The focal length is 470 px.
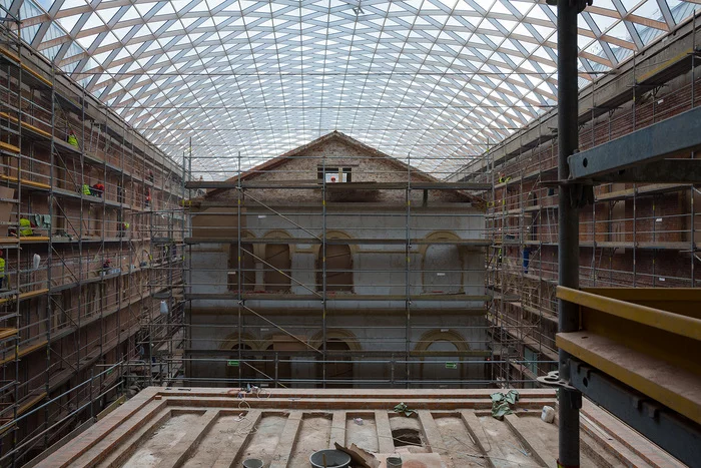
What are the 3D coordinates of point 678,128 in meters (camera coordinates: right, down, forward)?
(1.85, -0.59, 2.67)

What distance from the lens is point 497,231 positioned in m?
23.2

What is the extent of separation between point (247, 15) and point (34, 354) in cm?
2035

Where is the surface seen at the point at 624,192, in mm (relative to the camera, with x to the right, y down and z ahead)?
(9015, -1351, 15594)

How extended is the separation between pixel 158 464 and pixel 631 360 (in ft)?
23.6

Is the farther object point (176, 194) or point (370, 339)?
point (176, 194)

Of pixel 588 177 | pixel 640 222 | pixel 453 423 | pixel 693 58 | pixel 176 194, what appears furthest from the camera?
pixel 176 194

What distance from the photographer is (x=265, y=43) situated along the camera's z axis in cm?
3100

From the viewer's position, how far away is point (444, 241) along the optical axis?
17.5 metres

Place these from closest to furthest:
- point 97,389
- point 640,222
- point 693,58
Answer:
point 693,58
point 640,222
point 97,389

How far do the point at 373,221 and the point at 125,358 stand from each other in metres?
17.3

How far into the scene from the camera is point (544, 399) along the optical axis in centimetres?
1036

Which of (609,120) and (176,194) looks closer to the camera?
(609,120)

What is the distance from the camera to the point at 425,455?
721 cm

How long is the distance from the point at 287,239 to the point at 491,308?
8453 millimetres

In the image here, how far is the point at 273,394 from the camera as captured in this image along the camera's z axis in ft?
34.7

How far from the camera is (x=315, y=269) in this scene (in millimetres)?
17953

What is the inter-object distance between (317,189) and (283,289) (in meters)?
4.03

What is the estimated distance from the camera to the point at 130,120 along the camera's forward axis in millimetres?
30016

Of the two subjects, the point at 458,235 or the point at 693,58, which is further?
the point at 458,235

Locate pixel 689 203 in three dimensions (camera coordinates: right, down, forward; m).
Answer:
(10.22, -0.91, 14.28)

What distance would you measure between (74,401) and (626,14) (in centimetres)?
2608

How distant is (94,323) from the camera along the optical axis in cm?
2219
